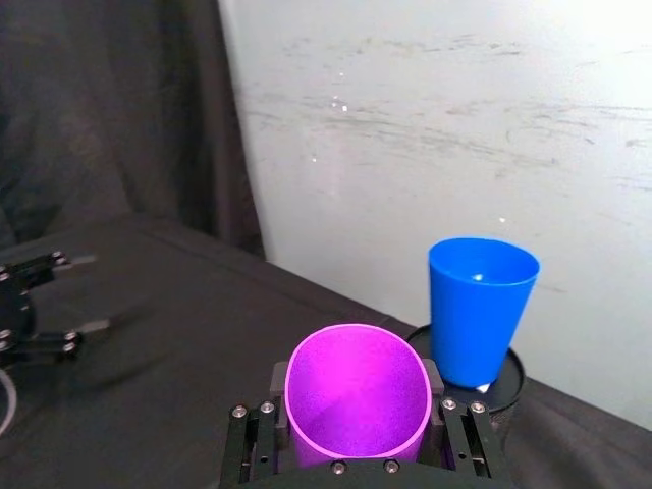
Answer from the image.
Can you tell how far the purple cup at column 356, row 387 is from the camera? Answer in cm.
The camera is 16.9 cm from the purple cup at column 356, row 387.
Give an estimate of the overall length of the blue cup at column 479, row 306. Answer in cm.
Roughly 9.4 cm at its longest.
How far back from the lens is the blue cup at column 479, row 306? Answer in cm.
Maybe 22.0 cm.
Set the gripper width for the blue cup at column 479, row 306: how wide is it? Answer in cm.
Roughly 5.2 cm.
